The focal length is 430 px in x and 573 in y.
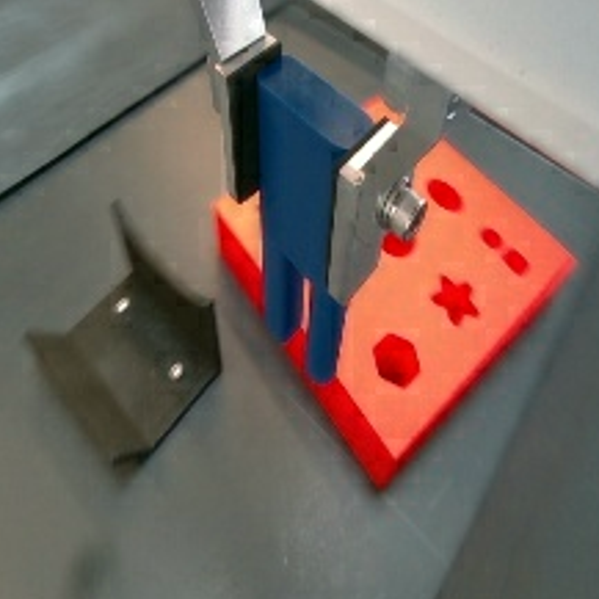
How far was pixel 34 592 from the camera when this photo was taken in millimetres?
283

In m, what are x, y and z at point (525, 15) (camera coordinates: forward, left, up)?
(0.066, -0.034, 0.032)

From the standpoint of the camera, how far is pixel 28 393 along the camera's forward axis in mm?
350

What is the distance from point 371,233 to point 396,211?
1.1 centimetres

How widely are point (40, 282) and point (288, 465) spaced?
0.897 ft

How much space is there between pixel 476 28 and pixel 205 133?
1.576 ft

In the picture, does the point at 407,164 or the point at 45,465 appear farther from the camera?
the point at 45,465

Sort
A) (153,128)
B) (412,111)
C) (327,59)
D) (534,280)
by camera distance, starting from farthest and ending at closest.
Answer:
(327,59) > (153,128) > (534,280) > (412,111)

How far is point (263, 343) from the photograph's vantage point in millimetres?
386

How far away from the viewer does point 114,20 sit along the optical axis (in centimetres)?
51.8

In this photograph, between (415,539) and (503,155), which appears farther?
(503,155)

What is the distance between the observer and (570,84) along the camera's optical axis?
65 mm

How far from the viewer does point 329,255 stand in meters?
0.135

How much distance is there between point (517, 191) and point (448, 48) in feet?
1.572

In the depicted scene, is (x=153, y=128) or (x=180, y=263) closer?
(x=180, y=263)

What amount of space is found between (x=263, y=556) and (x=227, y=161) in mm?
237

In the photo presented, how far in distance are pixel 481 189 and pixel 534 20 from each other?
0.385 metres

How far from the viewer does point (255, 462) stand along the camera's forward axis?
336mm

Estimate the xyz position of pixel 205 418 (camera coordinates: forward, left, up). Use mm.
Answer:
(350, 77, -73)

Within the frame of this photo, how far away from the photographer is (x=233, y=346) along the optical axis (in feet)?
1.254

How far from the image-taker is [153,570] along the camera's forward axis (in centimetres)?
29.5

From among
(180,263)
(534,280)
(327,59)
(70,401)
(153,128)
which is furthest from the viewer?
(327,59)

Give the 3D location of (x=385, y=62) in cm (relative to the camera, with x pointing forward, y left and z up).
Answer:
(60.6, -11.9, 24.8)
